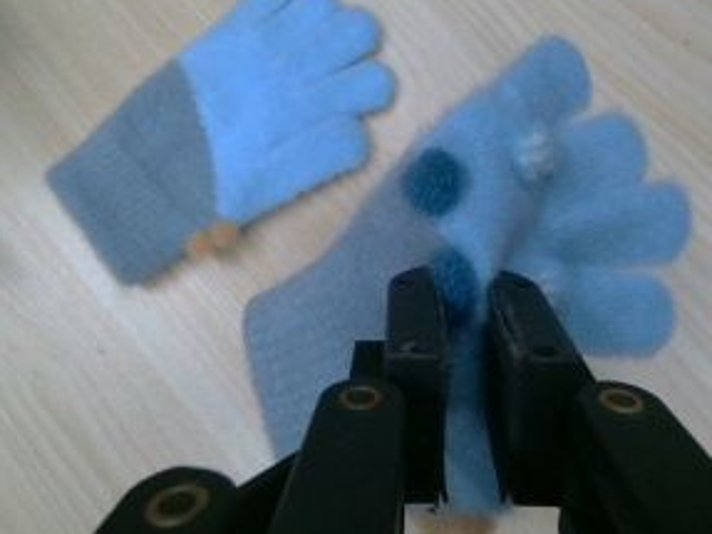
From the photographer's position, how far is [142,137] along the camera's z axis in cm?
20.6

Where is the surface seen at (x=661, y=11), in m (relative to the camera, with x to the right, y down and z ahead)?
(0.126, -0.105, 0.211)

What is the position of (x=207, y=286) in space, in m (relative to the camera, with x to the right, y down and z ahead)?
(-0.056, 0.008, 0.212)

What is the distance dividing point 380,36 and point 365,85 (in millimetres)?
27

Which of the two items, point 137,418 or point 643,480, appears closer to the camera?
point 643,480

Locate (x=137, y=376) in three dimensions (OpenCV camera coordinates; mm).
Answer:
(-81, 41, 209)

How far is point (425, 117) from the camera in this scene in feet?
0.70

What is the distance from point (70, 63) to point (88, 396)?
0.14 meters

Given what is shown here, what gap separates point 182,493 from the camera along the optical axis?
0.06 m

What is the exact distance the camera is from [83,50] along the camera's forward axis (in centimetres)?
23.2

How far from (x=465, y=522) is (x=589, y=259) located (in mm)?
122

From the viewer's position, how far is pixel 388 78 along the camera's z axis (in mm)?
212

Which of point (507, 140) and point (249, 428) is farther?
point (249, 428)

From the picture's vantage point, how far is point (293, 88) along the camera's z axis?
211 millimetres

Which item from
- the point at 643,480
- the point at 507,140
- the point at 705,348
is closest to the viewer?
the point at 643,480

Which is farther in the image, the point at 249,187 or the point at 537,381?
the point at 249,187

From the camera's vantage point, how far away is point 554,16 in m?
0.21

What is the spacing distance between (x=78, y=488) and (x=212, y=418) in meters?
0.05

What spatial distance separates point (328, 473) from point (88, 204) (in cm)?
18.0

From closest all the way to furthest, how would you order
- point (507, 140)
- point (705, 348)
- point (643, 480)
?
point (643, 480) → point (507, 140) → point (705, 348)

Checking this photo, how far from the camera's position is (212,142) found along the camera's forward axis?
0.685ft

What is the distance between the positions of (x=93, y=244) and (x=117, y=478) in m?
0.09

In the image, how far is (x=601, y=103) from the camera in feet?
0.68
